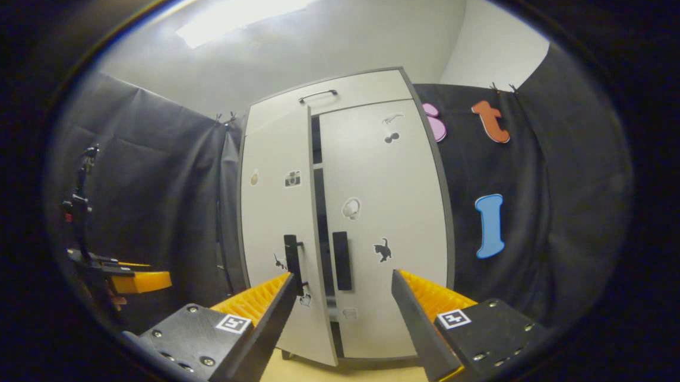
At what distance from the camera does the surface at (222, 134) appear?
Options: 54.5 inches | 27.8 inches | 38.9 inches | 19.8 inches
38.9 inches
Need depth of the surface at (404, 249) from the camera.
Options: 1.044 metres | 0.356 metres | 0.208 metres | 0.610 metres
0.356 metres
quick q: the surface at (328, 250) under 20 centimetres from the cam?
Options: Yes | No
No
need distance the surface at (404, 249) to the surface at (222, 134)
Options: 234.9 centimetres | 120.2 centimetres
120.2 centimetres
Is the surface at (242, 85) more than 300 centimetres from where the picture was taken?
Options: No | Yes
No
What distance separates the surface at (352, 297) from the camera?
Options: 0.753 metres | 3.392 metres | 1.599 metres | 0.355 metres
0.355 metres
